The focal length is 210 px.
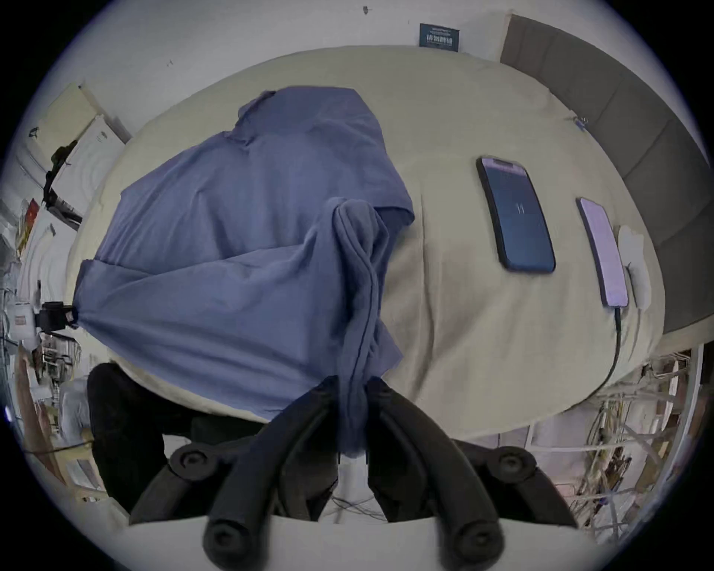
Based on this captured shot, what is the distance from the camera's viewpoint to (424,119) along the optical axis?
9.07 inches

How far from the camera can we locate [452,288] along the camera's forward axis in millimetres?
170

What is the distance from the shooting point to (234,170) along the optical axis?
0.691 feet

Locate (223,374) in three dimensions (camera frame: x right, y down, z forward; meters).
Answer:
(-0.123, 0.082, 0.159)

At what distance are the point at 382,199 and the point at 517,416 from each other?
235mm

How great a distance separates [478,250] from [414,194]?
8.4 cm

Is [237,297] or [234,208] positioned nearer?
[237,297]

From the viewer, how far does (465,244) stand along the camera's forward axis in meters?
0.18

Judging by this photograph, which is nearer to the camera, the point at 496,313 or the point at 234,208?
the point at 496,313

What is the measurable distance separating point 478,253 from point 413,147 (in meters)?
0.15

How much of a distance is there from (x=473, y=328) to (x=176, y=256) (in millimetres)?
320

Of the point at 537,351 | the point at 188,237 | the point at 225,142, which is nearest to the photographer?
the point at 537,351

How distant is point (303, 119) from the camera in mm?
219

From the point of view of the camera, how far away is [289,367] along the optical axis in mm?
159

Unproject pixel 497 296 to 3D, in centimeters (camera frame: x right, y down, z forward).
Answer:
(12.7, 1.0, 16.4)

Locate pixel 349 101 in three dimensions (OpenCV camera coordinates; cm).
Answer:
(-1.0, -26.5, 22.8)

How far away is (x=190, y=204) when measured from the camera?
0.20m

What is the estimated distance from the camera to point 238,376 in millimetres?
159

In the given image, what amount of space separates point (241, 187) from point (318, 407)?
24.0cm

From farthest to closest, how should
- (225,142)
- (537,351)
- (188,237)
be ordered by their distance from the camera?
(225,142), (188,237), (537,351)

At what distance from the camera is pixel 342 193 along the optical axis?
18.3cm

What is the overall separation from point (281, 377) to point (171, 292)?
16.4 cm
